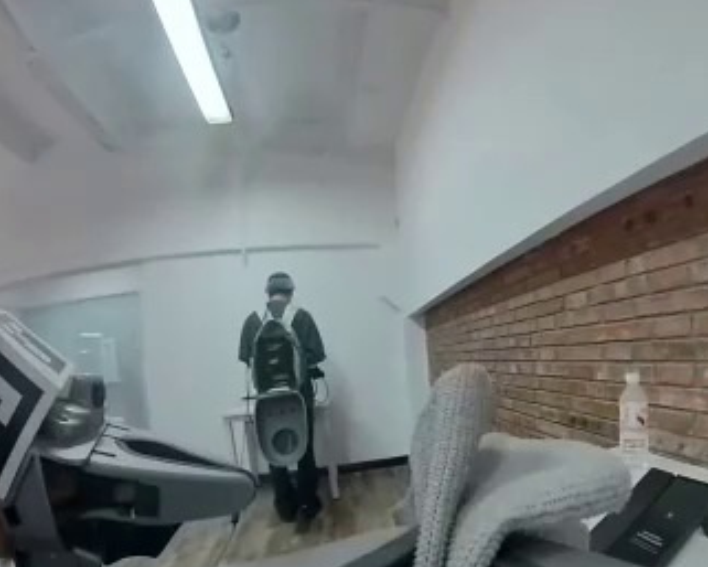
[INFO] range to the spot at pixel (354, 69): 8.3 feet.
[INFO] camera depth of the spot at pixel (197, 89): 7.2 feet.
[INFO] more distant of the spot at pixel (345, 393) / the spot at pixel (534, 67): The spot at pixel (345, 393).
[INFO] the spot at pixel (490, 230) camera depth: 4.3 feet.
